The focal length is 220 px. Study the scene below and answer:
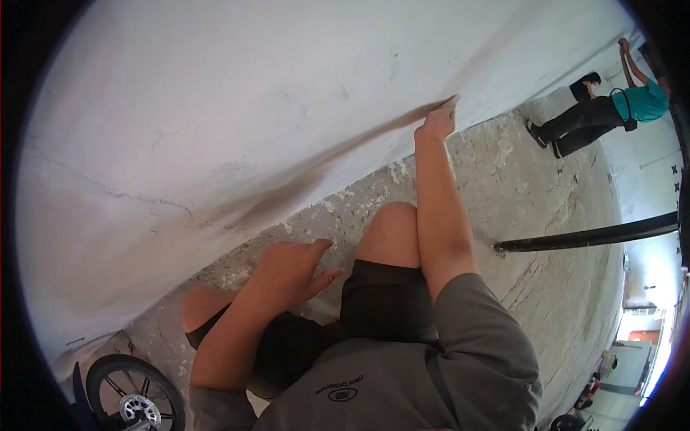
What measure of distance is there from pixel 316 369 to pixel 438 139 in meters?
0.44

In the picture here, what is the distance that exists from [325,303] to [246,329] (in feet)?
1.68

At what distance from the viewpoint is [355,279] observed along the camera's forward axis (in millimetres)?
451

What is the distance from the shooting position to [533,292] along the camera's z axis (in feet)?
3.10

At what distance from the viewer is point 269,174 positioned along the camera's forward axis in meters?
0.33

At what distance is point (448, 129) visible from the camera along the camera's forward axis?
401mm

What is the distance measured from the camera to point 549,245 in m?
0.79

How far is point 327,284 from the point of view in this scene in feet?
1.00

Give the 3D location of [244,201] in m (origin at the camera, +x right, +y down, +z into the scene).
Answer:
(-0.198, -0.030, 0.359)

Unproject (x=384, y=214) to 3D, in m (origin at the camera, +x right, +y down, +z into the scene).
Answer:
(0.051, -0.008, 0.403)

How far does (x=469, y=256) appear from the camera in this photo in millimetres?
319

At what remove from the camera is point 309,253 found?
283 mm

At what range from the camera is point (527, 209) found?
1021 millimetres

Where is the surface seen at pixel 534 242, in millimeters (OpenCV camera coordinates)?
(784, 105, 739)

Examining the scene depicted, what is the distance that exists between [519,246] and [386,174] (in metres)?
0.65
